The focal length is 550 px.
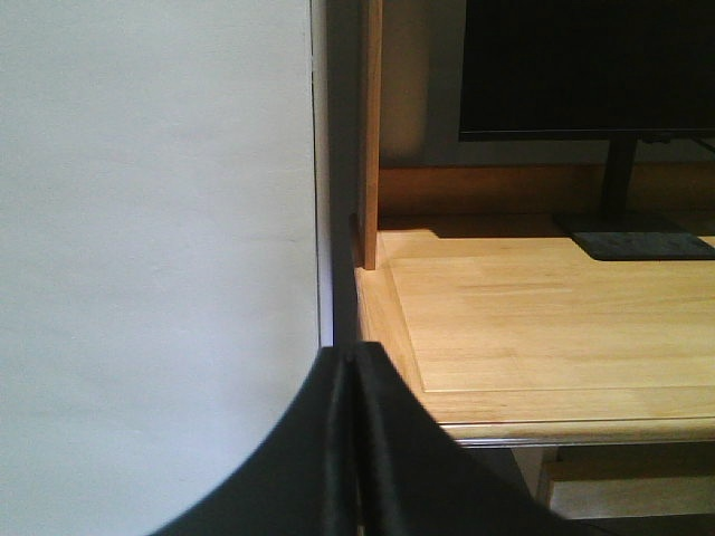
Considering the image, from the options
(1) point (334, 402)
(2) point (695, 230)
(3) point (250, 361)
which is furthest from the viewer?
(2) point (695, 230)

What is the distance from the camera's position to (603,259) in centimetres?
74.5

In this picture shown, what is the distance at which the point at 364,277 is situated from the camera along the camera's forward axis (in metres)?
0.710

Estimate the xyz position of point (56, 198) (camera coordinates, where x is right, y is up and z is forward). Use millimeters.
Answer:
(-348, 56, 672)

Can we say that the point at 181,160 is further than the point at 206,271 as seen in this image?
No

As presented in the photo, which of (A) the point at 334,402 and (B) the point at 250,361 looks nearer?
(A) the point at 334,402

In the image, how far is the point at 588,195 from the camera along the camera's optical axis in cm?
91.9

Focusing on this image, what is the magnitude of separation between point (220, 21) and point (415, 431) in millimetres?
601

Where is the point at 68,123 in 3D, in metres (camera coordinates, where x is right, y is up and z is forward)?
(-0.316, 0.138, 0.638)

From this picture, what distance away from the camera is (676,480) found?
19.05 inches

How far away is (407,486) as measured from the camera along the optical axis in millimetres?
69

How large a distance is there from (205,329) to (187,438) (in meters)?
0.184

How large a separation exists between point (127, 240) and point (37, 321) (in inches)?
6.81

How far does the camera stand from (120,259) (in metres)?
0.707

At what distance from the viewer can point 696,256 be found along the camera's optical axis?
0.745 m

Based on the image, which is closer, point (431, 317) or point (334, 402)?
point (334, 402)

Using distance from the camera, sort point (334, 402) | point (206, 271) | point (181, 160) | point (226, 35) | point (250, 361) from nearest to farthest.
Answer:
point (334, 402) < point (226, 35) < point (181, 160) < point (206, 271) < point (250, 361)

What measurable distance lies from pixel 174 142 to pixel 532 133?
1.481 feet

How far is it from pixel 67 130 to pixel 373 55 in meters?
0.360

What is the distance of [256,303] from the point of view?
0.736m

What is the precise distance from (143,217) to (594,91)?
59.1cm

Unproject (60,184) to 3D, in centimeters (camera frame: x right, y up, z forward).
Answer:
(-33.9, 7.1, 66.6)

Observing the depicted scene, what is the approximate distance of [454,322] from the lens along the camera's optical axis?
59.7 cm
